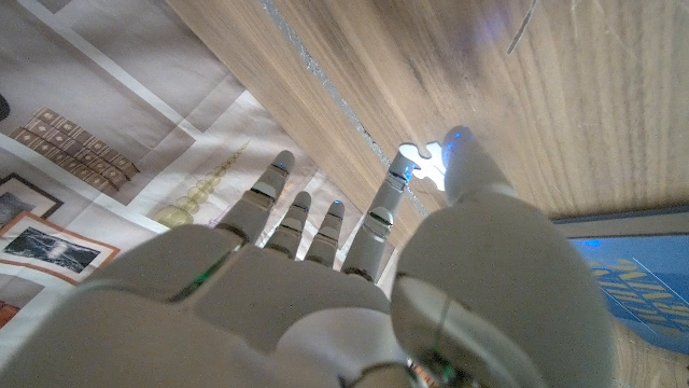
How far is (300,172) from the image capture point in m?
0.529

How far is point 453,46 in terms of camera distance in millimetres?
153

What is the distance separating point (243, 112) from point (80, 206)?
10.92 inches

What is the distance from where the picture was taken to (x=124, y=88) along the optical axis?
0.375 meters

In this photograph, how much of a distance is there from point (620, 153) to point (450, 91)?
0.344ft

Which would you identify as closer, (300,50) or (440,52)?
(440,52)

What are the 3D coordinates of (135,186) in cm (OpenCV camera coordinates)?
(-34.1, -2.3, 38.5)

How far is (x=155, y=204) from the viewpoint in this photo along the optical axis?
400 mm

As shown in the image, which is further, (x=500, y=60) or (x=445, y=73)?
(x=445, y=73)

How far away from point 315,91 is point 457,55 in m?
0.186

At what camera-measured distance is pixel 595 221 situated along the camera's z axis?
7.19 inches

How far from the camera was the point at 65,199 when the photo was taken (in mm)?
349

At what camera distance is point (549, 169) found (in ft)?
0.591

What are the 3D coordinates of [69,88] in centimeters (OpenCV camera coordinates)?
(-40.1, -15.0, 34.6)

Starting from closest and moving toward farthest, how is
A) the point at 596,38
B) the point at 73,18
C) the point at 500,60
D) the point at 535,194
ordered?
the point at 596,38
the point at 500,60
the point at 535,194
the point at 73,18

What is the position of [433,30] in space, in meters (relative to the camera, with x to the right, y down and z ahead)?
(0.054, -0.101, 0.154)

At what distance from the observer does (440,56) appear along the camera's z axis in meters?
0.164

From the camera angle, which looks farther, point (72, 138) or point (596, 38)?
point (72, 138)

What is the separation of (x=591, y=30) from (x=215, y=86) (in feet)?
1.617

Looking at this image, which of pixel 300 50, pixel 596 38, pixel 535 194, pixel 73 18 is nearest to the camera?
pixel 596 38

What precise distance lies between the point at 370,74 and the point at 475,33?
0.097m

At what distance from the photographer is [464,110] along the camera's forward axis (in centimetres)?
18.6

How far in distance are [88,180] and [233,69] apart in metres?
0.268
